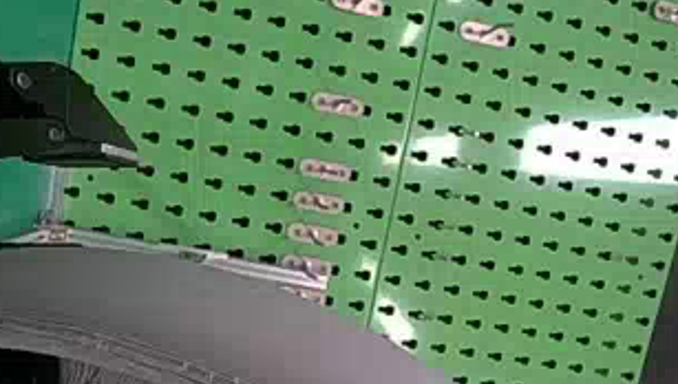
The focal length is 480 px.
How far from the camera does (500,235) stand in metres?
0.78

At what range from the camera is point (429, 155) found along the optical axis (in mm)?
744

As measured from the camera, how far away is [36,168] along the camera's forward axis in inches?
24.44

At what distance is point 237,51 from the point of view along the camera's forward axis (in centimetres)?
71.2

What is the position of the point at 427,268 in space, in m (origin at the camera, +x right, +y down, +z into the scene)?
(0.140, 0.122, 0.759)

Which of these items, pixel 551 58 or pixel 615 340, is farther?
pixel 615 340

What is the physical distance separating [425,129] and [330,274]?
268mm

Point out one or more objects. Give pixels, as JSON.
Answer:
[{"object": "wheel", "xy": [303, 352]}]

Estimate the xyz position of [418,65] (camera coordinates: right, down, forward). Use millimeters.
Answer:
(119, -191, 731)

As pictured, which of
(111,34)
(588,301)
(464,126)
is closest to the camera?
(111,34)

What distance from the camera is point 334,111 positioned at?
2.361 feet

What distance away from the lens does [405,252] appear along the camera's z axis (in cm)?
75.9

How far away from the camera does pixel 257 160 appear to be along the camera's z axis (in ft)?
2.38

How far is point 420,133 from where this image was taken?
74.0 centimetres

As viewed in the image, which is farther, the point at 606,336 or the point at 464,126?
the point at 606,336

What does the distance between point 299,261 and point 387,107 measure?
0.27 meters

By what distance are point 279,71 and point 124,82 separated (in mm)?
221

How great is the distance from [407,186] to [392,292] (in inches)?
6.68
